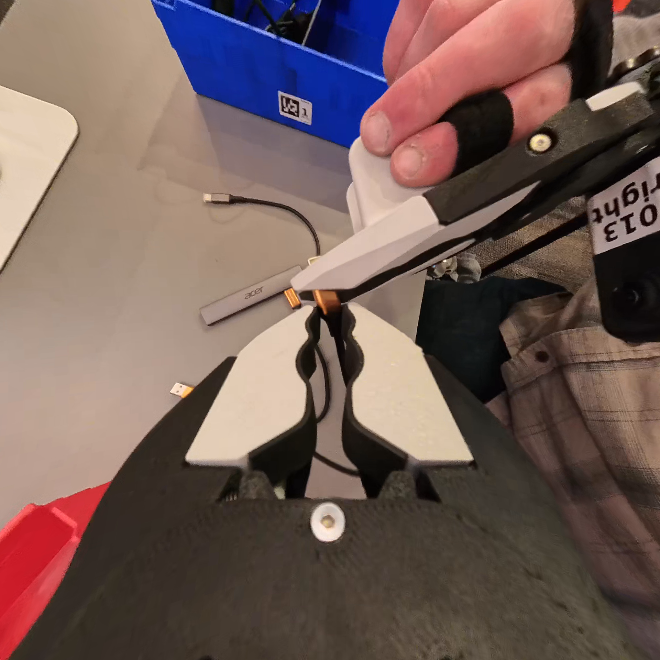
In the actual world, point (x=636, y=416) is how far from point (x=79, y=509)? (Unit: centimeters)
42.1
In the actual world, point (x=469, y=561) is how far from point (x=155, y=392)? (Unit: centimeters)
31.9
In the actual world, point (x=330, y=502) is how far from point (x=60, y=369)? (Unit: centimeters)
35.5
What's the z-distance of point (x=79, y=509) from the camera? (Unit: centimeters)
19.5
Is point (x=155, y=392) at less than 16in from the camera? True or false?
true
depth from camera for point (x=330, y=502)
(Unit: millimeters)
52
